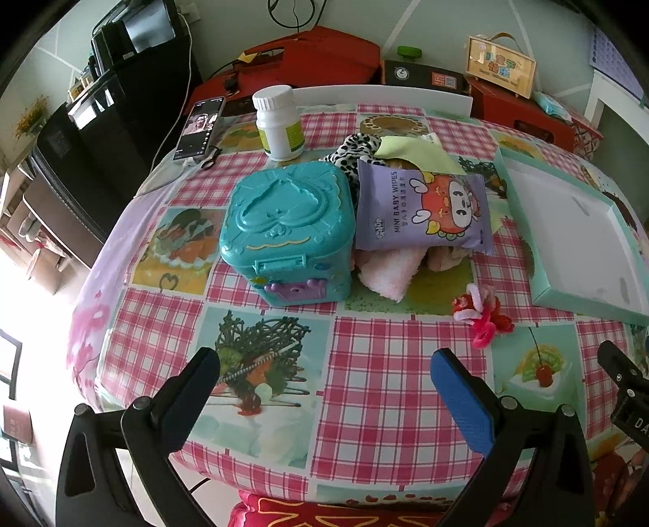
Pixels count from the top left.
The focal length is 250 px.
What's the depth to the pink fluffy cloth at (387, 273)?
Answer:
165 millimetres
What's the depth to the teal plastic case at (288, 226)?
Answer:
132 millimetres
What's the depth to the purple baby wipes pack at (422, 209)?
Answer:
146 millimetres
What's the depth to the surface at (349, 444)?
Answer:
138 millimetres
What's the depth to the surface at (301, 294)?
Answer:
177 millimetres
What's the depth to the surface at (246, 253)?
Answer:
130 millimetres
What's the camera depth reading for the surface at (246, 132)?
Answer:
384 millimetres
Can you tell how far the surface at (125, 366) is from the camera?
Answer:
185 millimetres
